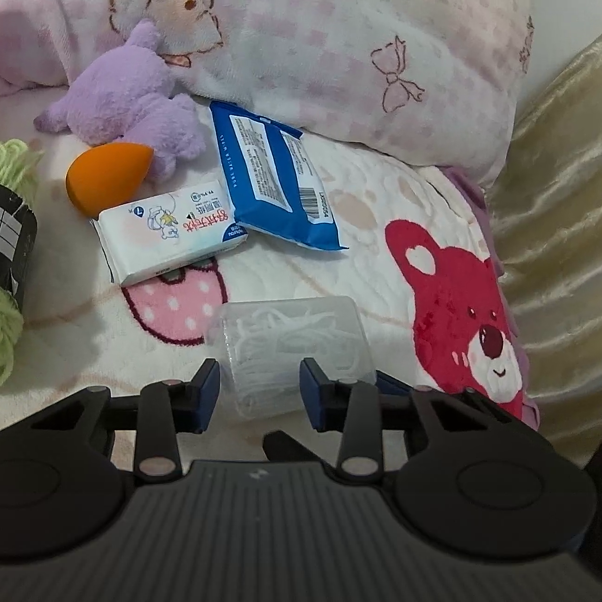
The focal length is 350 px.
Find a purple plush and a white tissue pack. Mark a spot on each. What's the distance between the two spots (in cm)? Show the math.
Purple plush: at (122, 97), depth ≈ 20.1 cm
White tissue pack: at (168, 236), depth ≈ 19.5 cm
Gap in the image plane ≈ 11.0 cm
Depth gap = 20.1 - 19.5 = 0.6 cm
Straight-line distance = sqrt(gap in the image plane^2 + depth gap^2) = sqrt(11.0^2 + 0.6^2) = 11.0 cm
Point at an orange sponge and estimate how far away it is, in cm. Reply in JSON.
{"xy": [104, 178], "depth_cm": 17.2}
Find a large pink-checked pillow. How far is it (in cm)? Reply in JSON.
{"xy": [344, 70], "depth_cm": 22.4}
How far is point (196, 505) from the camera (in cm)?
5.0
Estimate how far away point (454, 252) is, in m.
0.34
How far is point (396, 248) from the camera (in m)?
0.31
